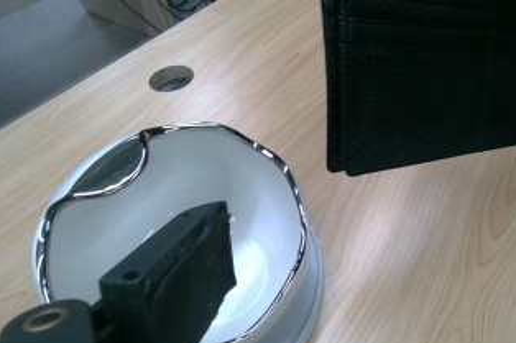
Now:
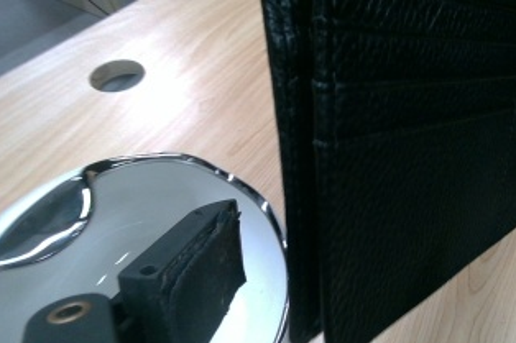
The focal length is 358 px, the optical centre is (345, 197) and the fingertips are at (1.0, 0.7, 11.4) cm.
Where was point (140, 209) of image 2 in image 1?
[186, 173]
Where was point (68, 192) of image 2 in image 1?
[130, 147]
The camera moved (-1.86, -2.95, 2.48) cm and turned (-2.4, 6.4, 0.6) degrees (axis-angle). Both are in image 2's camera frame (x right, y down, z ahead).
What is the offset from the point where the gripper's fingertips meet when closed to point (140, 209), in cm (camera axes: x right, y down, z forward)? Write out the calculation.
Same point in image 1: (186, 173)
Lens distortion: small
Corrected for the turn = (186, 173) rotated by (2.4, -6.4, -0.6) degrees = (134, 158)
Parallax in y = 158 - 209 = -51 px
Pixels from centre = 158 - 197 = -39 px
Depth = (focal length * move down - pixels from centre * move ahead) / parallax = (358 * (-2.95) - (-39) * 2.48) / (-51) = (-1056.1 - (-96.72)) / (-51) = -959.38 / (-51) = 18.8 cm
Right of the camera = (x - centre x) * depth / focal length = (140 - 345) * 18.8 / 358 = -10.8 cm
Down from the camera = (y - centre y) * depth / focal length = (209 - 197) * 18.8 / 358 = 0.6 cm
Offset = (right, down, depth) - fingertips = (-10.8, 0.6, 18.8) - (1.0, 0.7, 11.4) = (-11.8, -0.1, 7.4) cm
Between the fingers? no
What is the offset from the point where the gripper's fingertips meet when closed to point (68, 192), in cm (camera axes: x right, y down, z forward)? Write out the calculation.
Same point in image 1: (130, 147)
Lens distortion: small
Corrected for the turn = (130, 147) rotated by (2.4, -6.4, -0.6) degrees = (69, 130)
Parallax in y = 130 - 192 = -62 px
Pixels from centre = 130 - 197 = -67 px
Depth = (focal length * move down - pixels from centre * move ahead) / parallax = (358 * (-2.95) - (-67) * 2.48) / (-62) = (-1056.1 - (-166.16)) / (-62) = -889.94 / (-62) = 14.4 cm
Right of the camera ≈ -11.3 cm
Down from the camera ≈ -0.2 cm
Offset = (right, down, depth) - fingertips = (-11.3, -0.2, 14.4) - (1.0, 0.7, 11.4) = (-12.3, -0.9, 3.0) cm
Between the fingers? no
